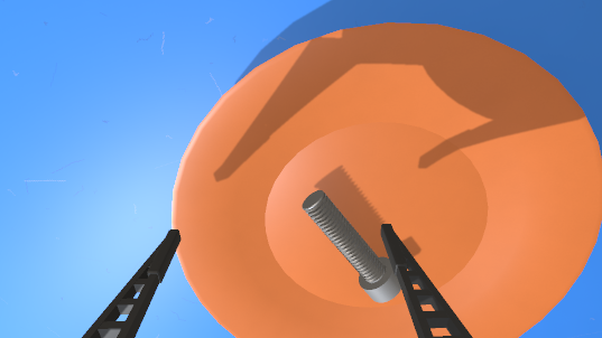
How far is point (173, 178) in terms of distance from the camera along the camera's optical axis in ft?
0.69

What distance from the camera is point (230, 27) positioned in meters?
0.17

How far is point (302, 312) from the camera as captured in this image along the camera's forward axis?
0.790ft

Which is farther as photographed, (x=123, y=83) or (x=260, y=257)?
(x=260, y=257)

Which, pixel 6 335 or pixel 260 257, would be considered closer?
pixel 260 257

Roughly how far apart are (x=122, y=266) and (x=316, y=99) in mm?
184

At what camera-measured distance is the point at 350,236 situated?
196 mm

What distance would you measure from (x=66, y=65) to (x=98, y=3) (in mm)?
39

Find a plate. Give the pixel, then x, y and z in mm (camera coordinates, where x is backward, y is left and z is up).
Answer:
(404,160), at (-193, -59, 5)

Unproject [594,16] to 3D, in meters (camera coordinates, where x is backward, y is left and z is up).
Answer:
(-0.160, -0.142, 0.074)

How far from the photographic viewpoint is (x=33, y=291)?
0.842ft

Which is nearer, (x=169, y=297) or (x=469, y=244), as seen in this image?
(x=469, y=244)

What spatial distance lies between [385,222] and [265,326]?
0.11m

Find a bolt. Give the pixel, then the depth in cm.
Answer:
(353, 249), 19.8 cm

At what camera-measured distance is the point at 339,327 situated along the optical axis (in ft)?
0.80

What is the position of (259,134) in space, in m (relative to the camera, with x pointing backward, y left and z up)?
(-0.181, 0.022, 0.018)

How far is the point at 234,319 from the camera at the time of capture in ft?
0.75

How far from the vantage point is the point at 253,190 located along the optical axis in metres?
0.20

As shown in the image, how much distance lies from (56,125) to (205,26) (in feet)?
0.36
